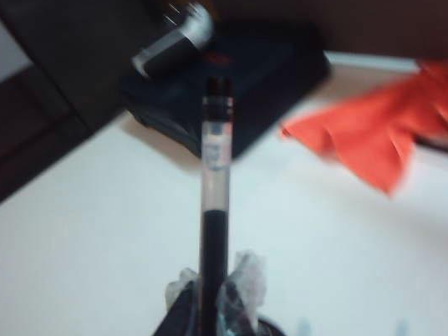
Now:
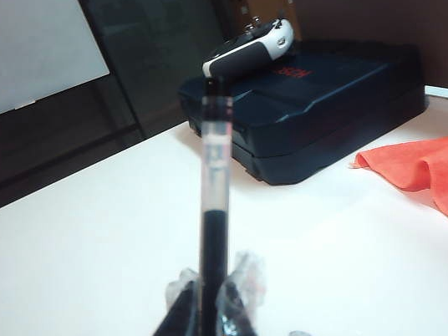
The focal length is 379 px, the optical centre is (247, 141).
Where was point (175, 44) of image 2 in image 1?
[96, 22]
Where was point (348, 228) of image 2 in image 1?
[280, 191]
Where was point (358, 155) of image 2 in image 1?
[283, 128]
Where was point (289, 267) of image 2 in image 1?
[240, 230]
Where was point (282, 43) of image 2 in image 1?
[205, 36]
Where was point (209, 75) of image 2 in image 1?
[144, 73]
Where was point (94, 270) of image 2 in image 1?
[81, 265]
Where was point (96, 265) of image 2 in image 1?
[81, 261]
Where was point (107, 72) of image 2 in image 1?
[31, 65]
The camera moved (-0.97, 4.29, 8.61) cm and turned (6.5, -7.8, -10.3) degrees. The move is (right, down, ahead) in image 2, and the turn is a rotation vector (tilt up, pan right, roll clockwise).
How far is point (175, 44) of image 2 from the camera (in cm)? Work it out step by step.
Match in image 1: (96, 22)
Lens distortion: small
With the camera's turn undone = (96, 22) rotated by (-6.5, 7.8, 10.3) degrees = (174, 53)
Parallax in y = 53 − 44 = 9 px, too small to triangulate
Depth by eye ≈ 265.2 cm
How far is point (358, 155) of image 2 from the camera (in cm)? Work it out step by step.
Match in image 1: (283, 128)
Lens distortion: small
With the camera's turn undone = (283, 128) rotated by (-6.5, 7.8, 10.3) degrees = (334, 183)
Parallax in y = 183 − 155 = 28 px
Pixels from centre = 183 − 141 = 42 px
Depth = (focal length × move down − pixels from centre × move ahead) / parallax = (379 × 4.29 − 42 × 8.61) / 28 = (1625.91 − 361.62) / 28 = 1264.29 / 28 = 45.2 cm
